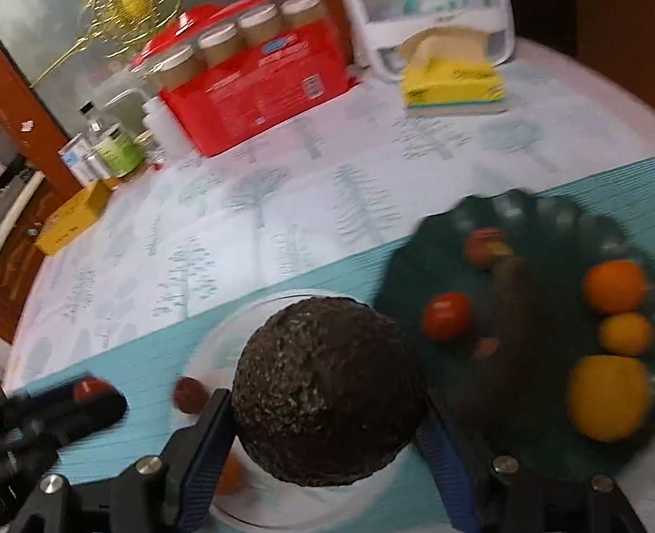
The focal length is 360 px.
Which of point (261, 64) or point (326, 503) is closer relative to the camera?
point (326, 503)

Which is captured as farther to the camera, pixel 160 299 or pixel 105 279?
pixel 105 279

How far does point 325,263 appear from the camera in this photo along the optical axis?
12.71 inches

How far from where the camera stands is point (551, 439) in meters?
0.164

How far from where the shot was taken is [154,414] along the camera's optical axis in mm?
276

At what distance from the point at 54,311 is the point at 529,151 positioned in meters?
0.708

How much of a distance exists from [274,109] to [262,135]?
0.047 metres

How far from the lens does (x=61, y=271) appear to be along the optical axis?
52.9 centimetres

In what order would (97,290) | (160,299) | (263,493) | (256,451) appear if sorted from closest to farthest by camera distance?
(256,451)
(263,493)
(160,299)
(97,290)

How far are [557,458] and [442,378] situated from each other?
0.095 metres

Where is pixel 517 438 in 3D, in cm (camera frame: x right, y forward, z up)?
(11.6, 17.3, -10.1)

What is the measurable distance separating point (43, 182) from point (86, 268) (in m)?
1.511

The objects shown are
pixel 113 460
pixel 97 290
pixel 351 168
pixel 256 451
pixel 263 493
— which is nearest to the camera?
pixel 256 451

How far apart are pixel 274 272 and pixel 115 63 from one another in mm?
632

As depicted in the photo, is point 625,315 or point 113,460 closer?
point 625,315

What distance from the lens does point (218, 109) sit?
0.483m

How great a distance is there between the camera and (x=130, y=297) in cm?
39.3

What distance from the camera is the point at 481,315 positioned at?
236 millimetres

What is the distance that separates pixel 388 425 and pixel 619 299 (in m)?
0.198

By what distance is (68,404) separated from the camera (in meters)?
0.106

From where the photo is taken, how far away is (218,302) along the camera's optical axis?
1.099 feet

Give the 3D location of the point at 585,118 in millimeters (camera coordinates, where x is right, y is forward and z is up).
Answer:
(333, 344, 203)

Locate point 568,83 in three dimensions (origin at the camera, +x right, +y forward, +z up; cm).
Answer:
(37.0, 40.4, 29.4)
